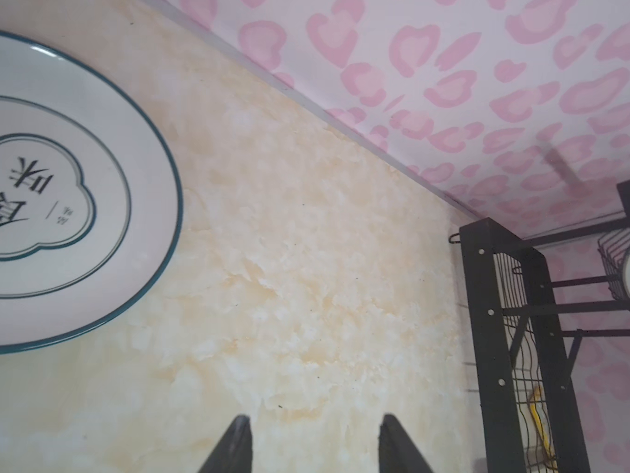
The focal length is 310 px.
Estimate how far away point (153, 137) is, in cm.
26.4
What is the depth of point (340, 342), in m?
0.362
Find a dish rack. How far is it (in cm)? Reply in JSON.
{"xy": [537, 459], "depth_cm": 57.4}
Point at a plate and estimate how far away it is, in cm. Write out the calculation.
Pixel: (32, 193)
Edges: (30, 40), (30, 348)
Apparent span = 348 - 40 = 308 px
Real span ≈ 20.0 cm
Depth = focal length * real span / apparent span = 310 * 20.0 / 308 = 20.1 cm
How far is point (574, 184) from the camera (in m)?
0.603
